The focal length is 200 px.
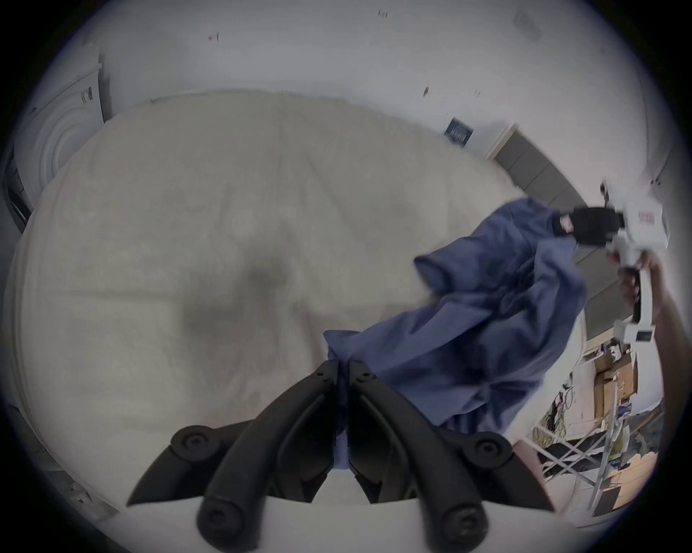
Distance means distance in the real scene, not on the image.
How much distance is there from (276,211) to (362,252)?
4.61 inches

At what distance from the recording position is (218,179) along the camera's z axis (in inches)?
9.09

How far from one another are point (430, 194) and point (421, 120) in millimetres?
795

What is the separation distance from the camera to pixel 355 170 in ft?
1.079

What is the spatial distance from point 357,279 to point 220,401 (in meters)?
0.183

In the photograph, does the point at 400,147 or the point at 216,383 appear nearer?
the point at 216,383

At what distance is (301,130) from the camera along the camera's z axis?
362 mm

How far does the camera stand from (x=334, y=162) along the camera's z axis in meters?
0.323

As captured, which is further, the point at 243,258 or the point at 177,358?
the point at 243,258

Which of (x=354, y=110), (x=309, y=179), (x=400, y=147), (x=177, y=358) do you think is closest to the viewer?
(x=177, y=358)

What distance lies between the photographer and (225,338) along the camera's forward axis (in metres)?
0.156

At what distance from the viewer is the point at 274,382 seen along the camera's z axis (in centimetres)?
15.4

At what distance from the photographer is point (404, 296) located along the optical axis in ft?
0.775

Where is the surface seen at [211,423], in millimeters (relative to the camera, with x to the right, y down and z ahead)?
(-114, 124, 117)

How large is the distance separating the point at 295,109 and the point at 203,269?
1.712 feet

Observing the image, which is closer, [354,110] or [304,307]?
[304,307]

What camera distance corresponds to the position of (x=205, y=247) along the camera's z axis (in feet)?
0.606

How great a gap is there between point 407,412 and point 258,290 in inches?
6.57

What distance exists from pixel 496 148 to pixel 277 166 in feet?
4.389

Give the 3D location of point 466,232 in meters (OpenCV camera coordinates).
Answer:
(0.239, -0.088, 0.355)

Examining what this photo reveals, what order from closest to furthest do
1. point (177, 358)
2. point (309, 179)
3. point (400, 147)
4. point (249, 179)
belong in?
point (177, 358)
point (249, 179)
point (309, 179)
point (400, 147)

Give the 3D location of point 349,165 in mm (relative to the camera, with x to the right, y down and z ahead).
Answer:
(6, -201, 332)

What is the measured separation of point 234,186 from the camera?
0.233 m
